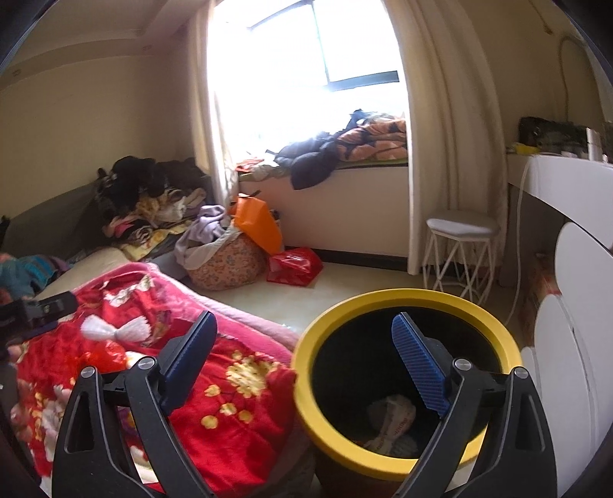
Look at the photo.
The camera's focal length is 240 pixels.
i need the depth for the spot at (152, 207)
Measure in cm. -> 146.1 cm
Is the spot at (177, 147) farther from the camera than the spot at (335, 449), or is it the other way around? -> The spot at (177, 147)
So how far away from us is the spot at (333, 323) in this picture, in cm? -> 29.7 cm
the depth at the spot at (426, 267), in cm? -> 106.9 cm
